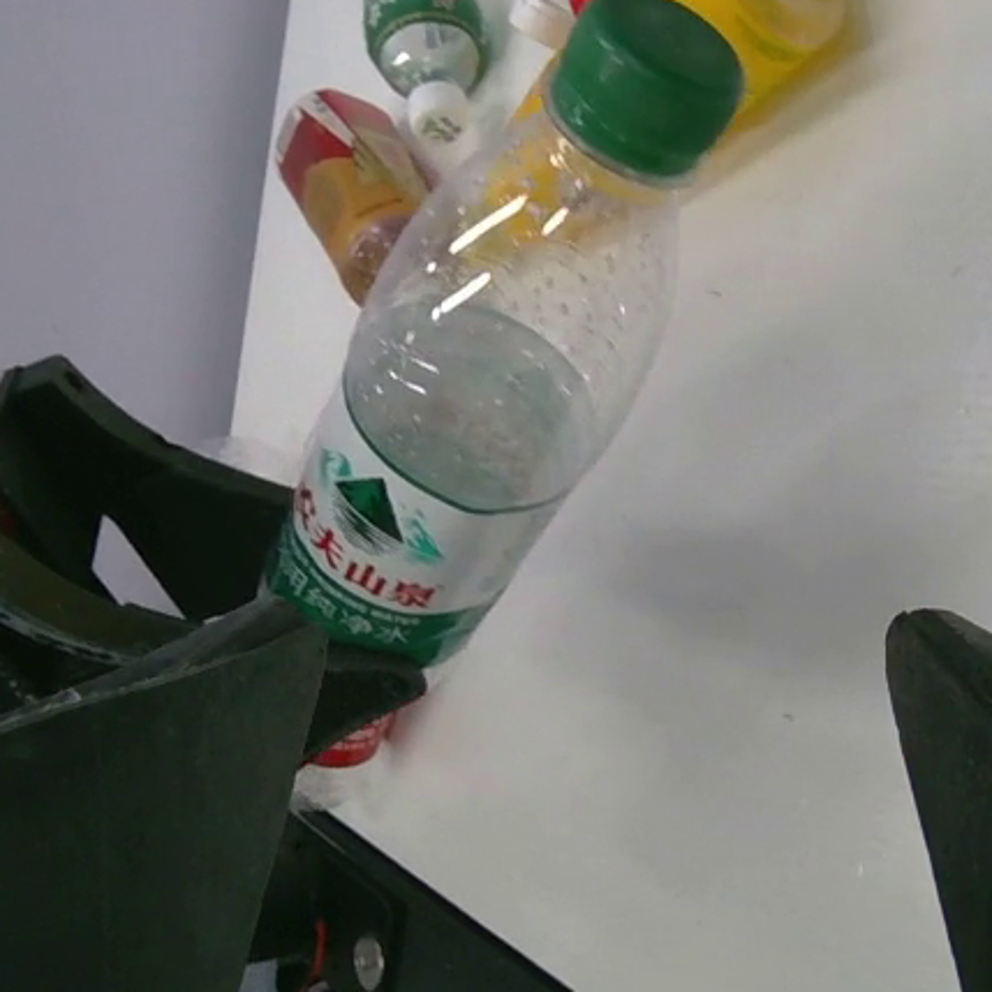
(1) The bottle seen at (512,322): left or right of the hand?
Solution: Left
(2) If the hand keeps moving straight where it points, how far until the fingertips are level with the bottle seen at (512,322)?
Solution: ~8.4 centimetres
